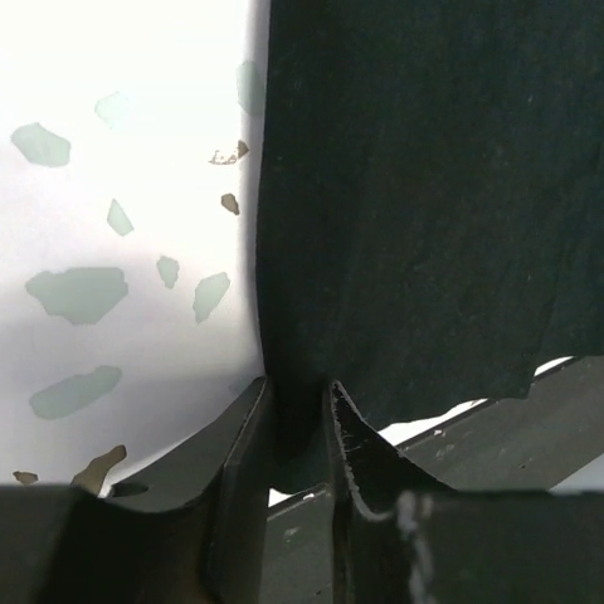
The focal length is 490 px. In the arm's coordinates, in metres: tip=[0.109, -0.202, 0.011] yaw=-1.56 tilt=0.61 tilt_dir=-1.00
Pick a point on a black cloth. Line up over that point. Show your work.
Black cloth: pixel (485, 175)
Spot straight below the gripper: (295, 385)
Offset right in the image: about 0.074 m
Offset up in the image: about 0.053 m
Image right, in the arm's axes = (cos(yaw), sin(yaw)) = (cos(-1.56), sin(-1.56)) = (0.011, -1.000)
Image up, in the arm's axes = (-sin(yaw), cos(yaw)) = (1.000, 0.011)
Move = offset right * image right + offset up * image up = 0.074 * (0.011, -1.000) + 0.053 * (1.000, 0.011) = (0.054, -0.073) m
New position = tip + move = (0.109, -0.202) + (0.054, -0.073) = (0.163, -0.275) m
Length of the move = sqrt(0.054^2 + (-0.073)^2) = 0.091 m
Already lined up (within 0.02 m)? 0.091 >= 0.02, so no
